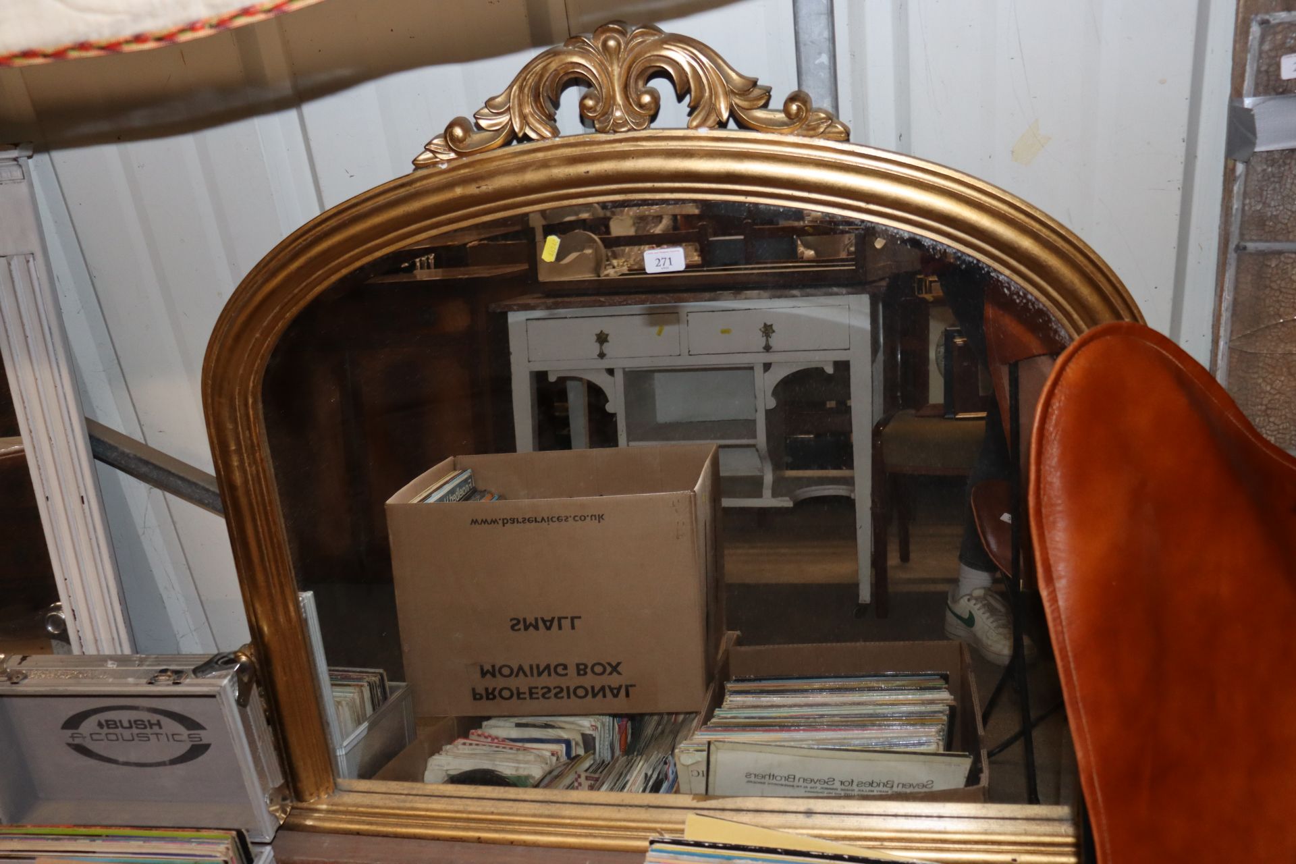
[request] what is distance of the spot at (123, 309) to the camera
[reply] 172.9 cm.
